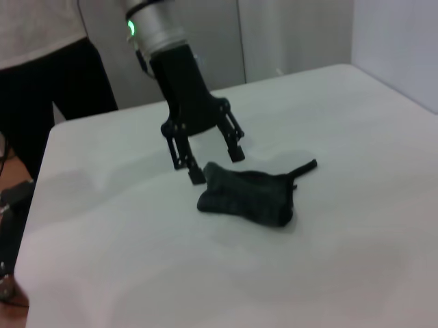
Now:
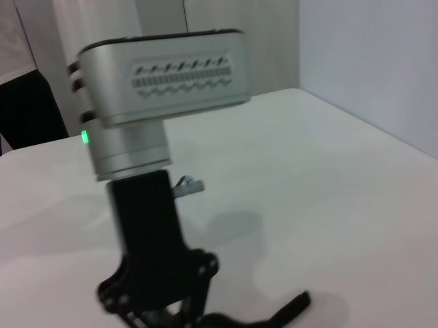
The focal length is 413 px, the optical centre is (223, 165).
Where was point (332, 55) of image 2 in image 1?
[388, 32]
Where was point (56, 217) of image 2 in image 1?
[104, 192]
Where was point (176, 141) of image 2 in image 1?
hidden
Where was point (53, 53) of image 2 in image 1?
[102, 21]
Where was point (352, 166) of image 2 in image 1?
[402, 153]
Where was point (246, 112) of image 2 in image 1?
[291, 90]
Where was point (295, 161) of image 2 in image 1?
[341, 145]
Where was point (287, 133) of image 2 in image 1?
[333, 115]
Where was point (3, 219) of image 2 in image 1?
[55, 191]
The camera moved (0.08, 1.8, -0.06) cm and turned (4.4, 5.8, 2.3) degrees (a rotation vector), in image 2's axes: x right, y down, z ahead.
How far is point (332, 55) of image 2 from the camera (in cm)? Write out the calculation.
Same point in image 1: (388, 32)
Lens distortion: small
With the camera's turn undone = (388, 32) rotated by (-4.4, -5.8, -2.3) degrees = (334, 65)
Shift in y = 65 - 55 = 10 px
Pixels from centre = 65 - 165 = -100 px
Depth = (focal length * move down - pixels from centre * move ahead) / shift = (413 * 1.8 - (-100) * (-0.06)) / 10 = (743.4 - 6) / 10 = 737.4 / 10 = 73.7 cm
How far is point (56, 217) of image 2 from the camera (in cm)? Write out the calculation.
Same point in image 1: (104, 192)
Lens distortion: small
With the camera's turn undone = (104, 192) rotated by (-4.4, -5.8, -2.3) degrees = (58, 231)
Shift in y = 231 - 217 = 14 px
Pixels from centre = 231 - 165 = 66 px
Depth = (focal length * move down - pixels from centre * move ahead) / shift = (413 * 1.8 - 66 * (-0.06)) / 14 = (743.4 - (-3.96)) / 14 = 747.36 / 14 = 53.4 cm
